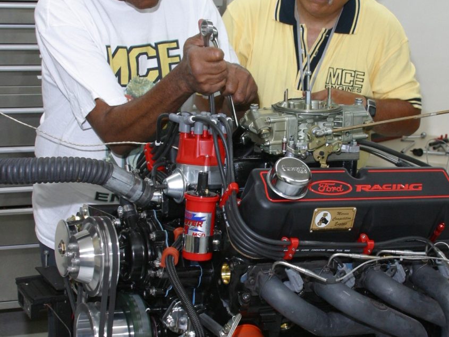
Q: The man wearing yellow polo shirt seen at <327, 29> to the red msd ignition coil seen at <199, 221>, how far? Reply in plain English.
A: The man wearing yellow polo shirt seen at <327, 29> and the red msd ignition coil seen at <199, 221> are 0.92 m apart.
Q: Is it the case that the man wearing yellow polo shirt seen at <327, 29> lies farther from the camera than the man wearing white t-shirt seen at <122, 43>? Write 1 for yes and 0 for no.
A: 1
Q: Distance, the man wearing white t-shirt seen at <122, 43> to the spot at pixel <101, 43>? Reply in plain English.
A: The man wearing white t-shirt seen at <122, 43> and the spot at pixel <101, 43> sit about 0.05 m from each other.
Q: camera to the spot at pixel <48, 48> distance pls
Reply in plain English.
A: The distance from the camera to the spot at pixel <48, 48> comes out to 1.88 m.
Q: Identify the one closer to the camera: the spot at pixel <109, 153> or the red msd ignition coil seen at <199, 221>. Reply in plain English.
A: From the camera's viewpoint, the closer of the spot at pixel <109, 153> and the red msd ignition coil seen at <199, 221> is the red msd ignition coil seen at <199, 221>.
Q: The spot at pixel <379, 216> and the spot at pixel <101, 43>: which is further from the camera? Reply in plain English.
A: From the camera's viewpoint, the farther of the spot at pixel <379, 216> and the spot at pixel <101, 43> is the spot at pixel <101, 43>.
